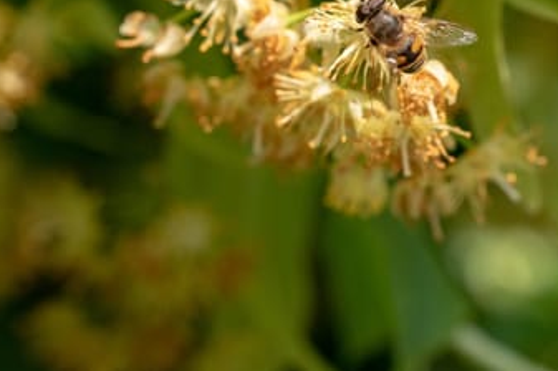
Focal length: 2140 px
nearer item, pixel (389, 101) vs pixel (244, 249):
Pixel (389, 101)
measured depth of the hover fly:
282 mm
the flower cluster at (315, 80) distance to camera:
290 mm
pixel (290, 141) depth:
306 mm
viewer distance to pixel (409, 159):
296 mm
